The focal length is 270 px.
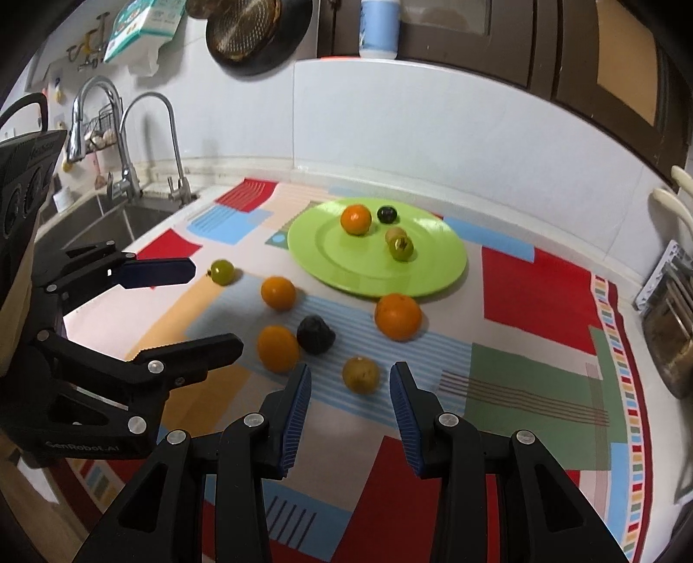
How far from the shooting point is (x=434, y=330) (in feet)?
0.788

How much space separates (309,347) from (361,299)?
8.2cm

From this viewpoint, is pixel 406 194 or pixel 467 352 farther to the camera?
pixel 406 194

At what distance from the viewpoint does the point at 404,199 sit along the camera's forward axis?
392mm

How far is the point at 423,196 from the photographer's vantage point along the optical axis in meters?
0.378

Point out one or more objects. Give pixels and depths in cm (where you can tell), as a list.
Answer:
- green plate [441, 269]: 28.8 cm
- yellow-brown fruit [360, 374]: 17.9 cm
- dark fruit [315, 333]: 20.1 cm
- sink [100, 221]
- green fruit [223, 272]: 25.6 cm

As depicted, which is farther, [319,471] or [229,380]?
[229,380]

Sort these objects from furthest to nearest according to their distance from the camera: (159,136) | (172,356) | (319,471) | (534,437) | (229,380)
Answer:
(159,136) → (229,380) → (319,471) → (172,356) → (534,437)

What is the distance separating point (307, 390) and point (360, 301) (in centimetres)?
15.9

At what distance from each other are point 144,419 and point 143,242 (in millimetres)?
393

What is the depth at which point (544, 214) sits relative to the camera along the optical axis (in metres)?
0.324

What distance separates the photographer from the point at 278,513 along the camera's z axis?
0.122 m

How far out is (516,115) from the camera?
0.250 m

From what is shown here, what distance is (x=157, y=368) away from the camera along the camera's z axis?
0.083 meters

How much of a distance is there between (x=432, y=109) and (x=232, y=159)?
15.75 inches

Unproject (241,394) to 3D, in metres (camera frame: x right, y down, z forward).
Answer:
(-0.083, 0.074, 0.182)

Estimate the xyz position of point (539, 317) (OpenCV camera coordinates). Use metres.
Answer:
(0.225, 0.023, 0.261)

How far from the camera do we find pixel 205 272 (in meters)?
0.282
